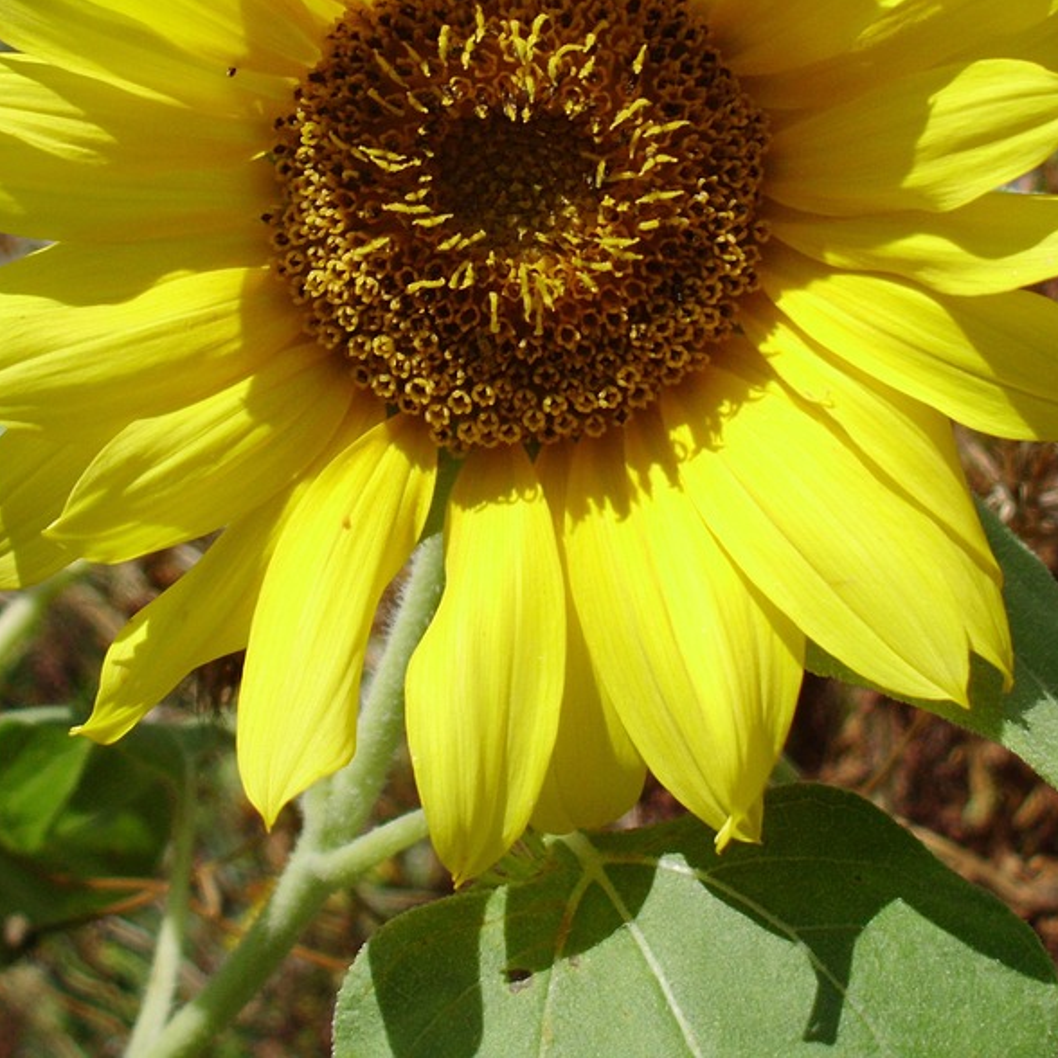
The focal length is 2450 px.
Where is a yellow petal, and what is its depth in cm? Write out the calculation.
Pixel: (486, 664)
Endpoints: (465, 882), (510, 448)
Apparent size = sqrt((510 - 465)^2 + (882 - 448)^2) = 436 px
True size: about 3.9 cm
Depth = focal length * true size / apparent size = 2450 * 3.9 / 436 = 21.9 cm
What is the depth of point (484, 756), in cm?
21.6
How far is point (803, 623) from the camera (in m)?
0.217
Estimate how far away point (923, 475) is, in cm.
21.9
